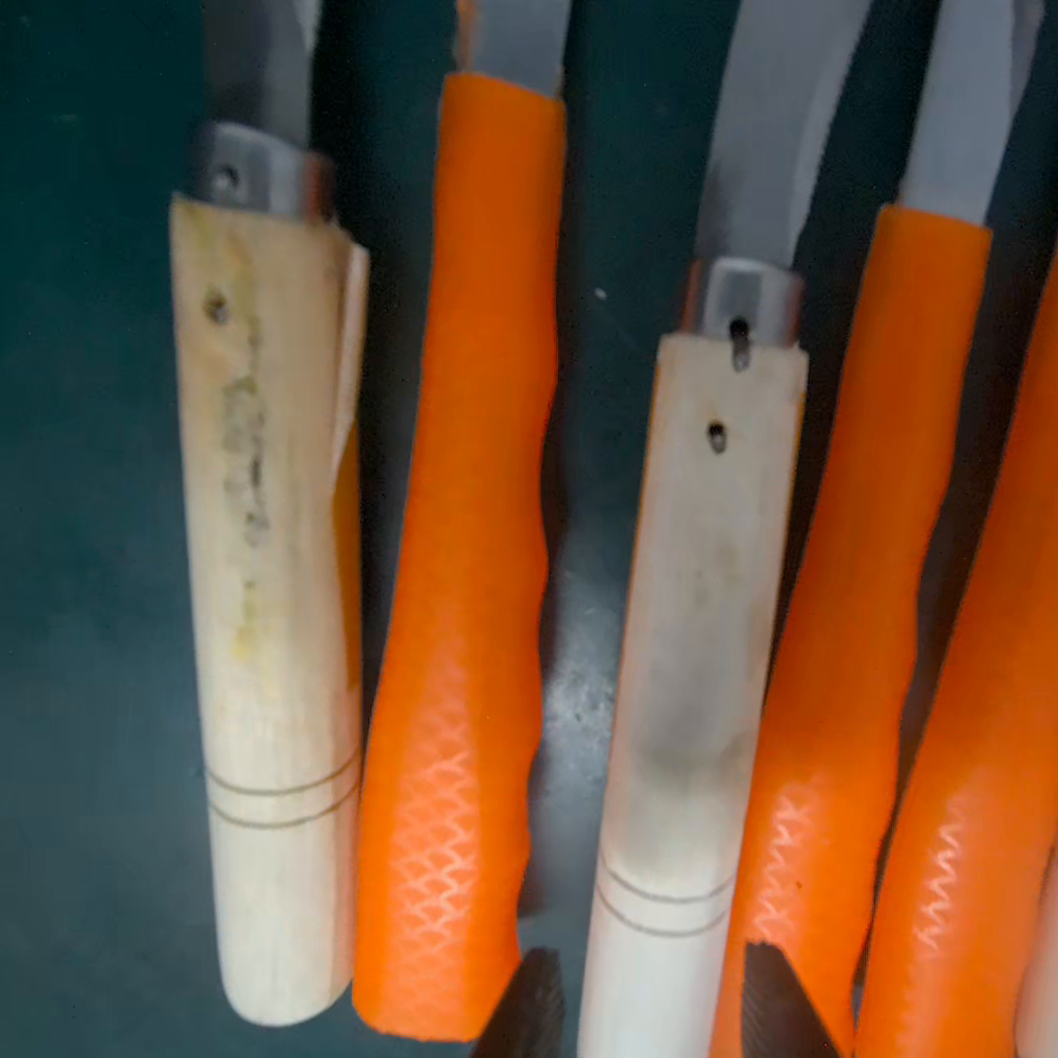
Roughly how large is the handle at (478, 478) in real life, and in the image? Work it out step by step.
Physical size ≈ 14.1 cm
Endpoints: (426, 1038), (516, 86)
Size in pixels = √((516 - 426)² + (1038 - 86)²) = 956 px
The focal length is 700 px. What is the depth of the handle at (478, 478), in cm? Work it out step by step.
Distance = focal length × physical size / size in pixels = 700 × 14.1 / 956 = 10.3 cm
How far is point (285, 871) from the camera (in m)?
0.117
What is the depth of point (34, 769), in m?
0.138
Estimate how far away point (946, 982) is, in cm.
12.0
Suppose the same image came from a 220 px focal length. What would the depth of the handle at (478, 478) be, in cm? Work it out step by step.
Distance = focal length × physical size / size in pixels = 220 × 14.1 / 956 = 3.2 cm
